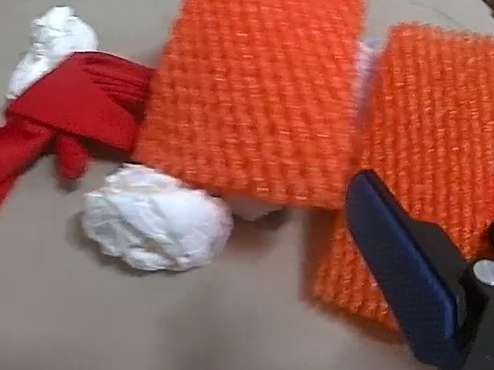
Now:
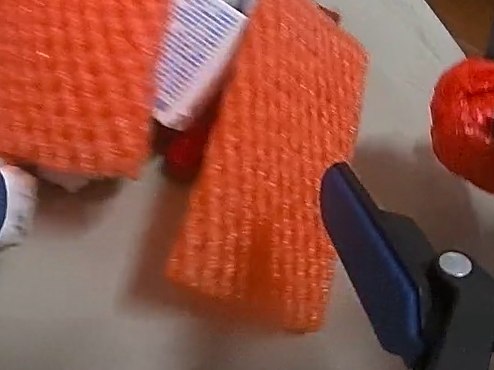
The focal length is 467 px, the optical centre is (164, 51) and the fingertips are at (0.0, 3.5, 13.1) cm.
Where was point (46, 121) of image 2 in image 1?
[263, 160]
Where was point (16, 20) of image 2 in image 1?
[224, 70]
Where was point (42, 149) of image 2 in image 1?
[259, 184]
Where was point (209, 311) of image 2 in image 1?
[358, 329]
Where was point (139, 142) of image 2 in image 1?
[341, 179]
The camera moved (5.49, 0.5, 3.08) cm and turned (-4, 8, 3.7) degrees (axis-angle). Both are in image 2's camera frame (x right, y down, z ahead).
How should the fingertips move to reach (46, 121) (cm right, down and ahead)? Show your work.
Match in image 1: (263, 160)
Lens distortion: small
Without the rotation = (263, 160) rotated by (4, -8, -3.7) degrees = (201, 120)
Shift in x = 201 − 46 = 155 px
Pixels from centre = 201 − 164 = 37 px
Depth = (focal length × move right − pixels from centre × move ahead) / shift = (467 × 5.49 − 37 × 3.08) / 155 = (2563.83 − 113.96) / 155 = 2449.87 / 155 = 15.8 cm
Right of the camera = (x − centre x) × depth / focal length = (46 − 164) × 15.8 / 467 = -4.0 cm
Down from the camera = (y − centre y) × depth / focal length = (121 − 51) × 15.8 / 467 = 2.4 cm
Offset = (right, down, depth) − fingertips = (-4.0, 2.4, 15.8) − (0.0, 3.5, 13.1) = (-4.0, -1.1, 2.7) cm
Between the fingers? no
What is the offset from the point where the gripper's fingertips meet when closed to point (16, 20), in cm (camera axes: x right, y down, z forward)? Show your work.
Match in image 1: (224, 70)
Lens distortion: small
Without the rotation = (224, 70) rotated by (4, -8, -3.7) degrees = (159, 36)
Shift in x = 159 − 16 = 143 px
Pixels from centre = 159 − 164 = -5 px
Depth = (focal length × move right − pixels from centre × move ahead) / shift = (467 × 5.49 − (-5) × 3.08) / 143 = (2563.83 − (-15.4)) / 143 = 2579.23 / 143 = 18.0 cm
Right of the camera ≈ -5.9 cm
Down from the camera ≈ -1.2 cm
Offset = (right, down, depth) − fingertips = (-5.9, -1.2, 18.0) − (0.0, 3.5, 13.1) = (-5.9, -4.7, 4.9) cm
Between the fingers? no
